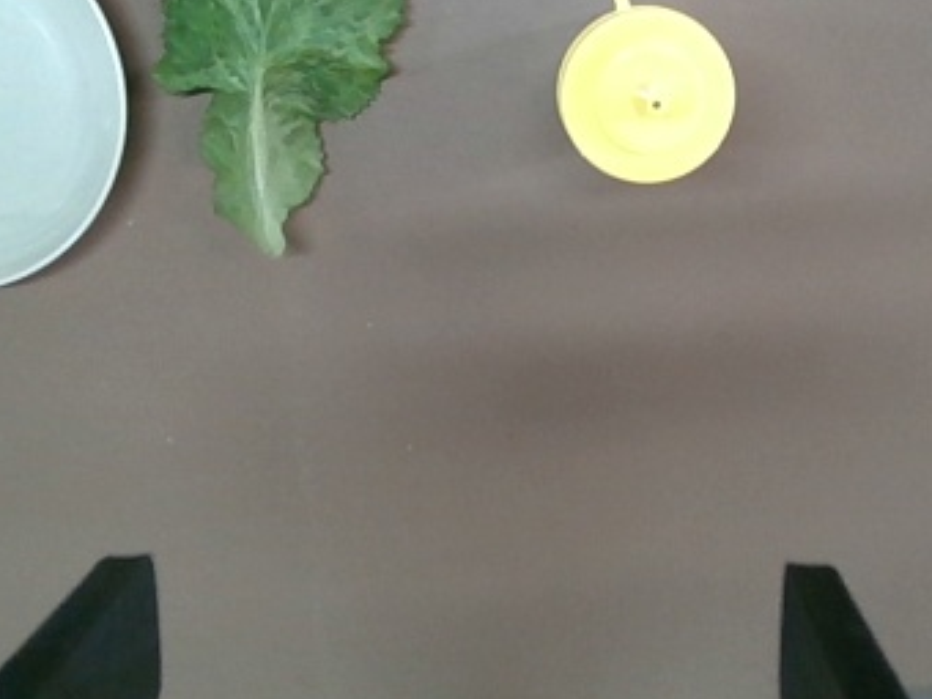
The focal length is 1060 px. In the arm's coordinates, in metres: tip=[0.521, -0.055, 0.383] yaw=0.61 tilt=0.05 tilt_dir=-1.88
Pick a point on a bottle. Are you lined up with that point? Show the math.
Bottle: pixel (651, 91)
Spot straight below the gripper: (551, 210)
Gap right in the image: about 0.040 m
Gap up in the image: about 0.067 m
Image right, in the arm's axes = (cos(yaw), sin(yaw)) = (cos(0.61), sin(0.61)) = (0.820, 0.573)
Image up, in the arm's axes = (-sin(yaw), cos(yaw)) = (-0.573, 0.820)
Move = gap right * image right + gap up * image up = 0.040 * (0.820, 0.573) + 0.067 * (-0.573, 0.820) = (-0.006, 0.078) m
New position = tip + move = (0.521, -0.055) + (-0.006, 0.078) = (0.515, 0.023) m
Length of the move = sqrt((-0.006)^2 + 0.078^2) = 0.078 m
Lined up (within 0.02 m)? 0.078 >= 0.02, so no
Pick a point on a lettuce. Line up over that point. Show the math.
Lettuce: pixel (275, 47)
Spot straight below the gripper: (551, 210)
Gap right in the image: about -0.133 m
Gap up in the image: about 0.084 m
Image right, in the arm's axes = (cos(yaw), sin(yaw)) = (cos(0.61), sin(0.61)) = (0.820, 0.573)
Image up, in the arm's axes = (-sin(yaw), cos(yaw)) = (-0.573, 0.820)
Move = gap right * image right + gap up * image up = -0.133 * (0.820, 0.573) + 0.084 * (-0.573, 0.820) = (-0.157, -0.007) m
New position = tip + move = (0.521, -0.055) + (-0.157, -0.007) = (0.364, -0.062) m
Length of the move = sqrt((-0.157)^2 + (-0.007)^2) = 0.157 m
Lined up before moving (within 0.02 m)? 0.157 >= 0.02, so no
